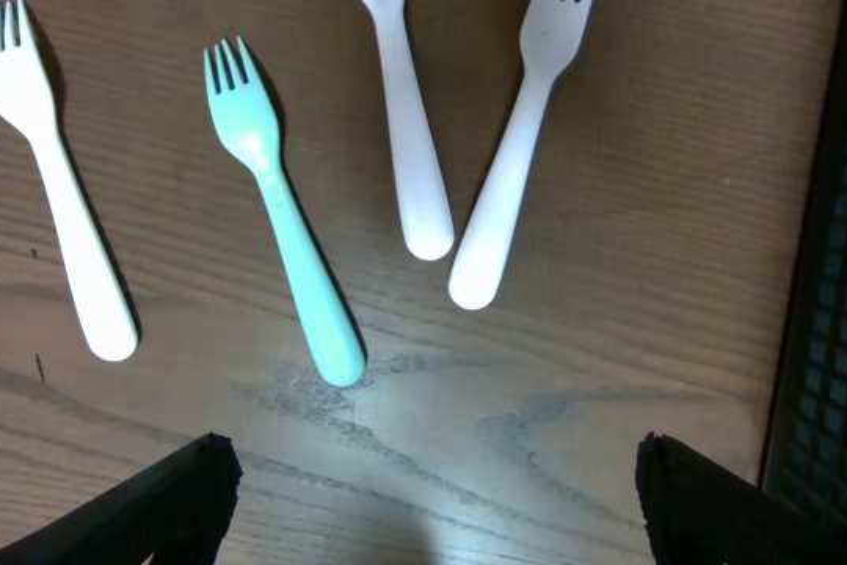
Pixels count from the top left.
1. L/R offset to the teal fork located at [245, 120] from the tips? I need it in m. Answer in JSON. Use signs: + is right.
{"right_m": -0.078}
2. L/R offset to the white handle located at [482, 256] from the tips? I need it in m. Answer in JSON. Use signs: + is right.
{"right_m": 0.023}
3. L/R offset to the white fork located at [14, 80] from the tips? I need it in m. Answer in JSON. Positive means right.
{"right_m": -0.174}
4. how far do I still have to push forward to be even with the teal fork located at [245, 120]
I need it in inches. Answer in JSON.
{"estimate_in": 5.9}
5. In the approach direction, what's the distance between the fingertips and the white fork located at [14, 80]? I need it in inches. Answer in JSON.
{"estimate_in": 6.1}
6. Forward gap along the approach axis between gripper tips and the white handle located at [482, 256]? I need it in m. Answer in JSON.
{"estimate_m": 0.138}
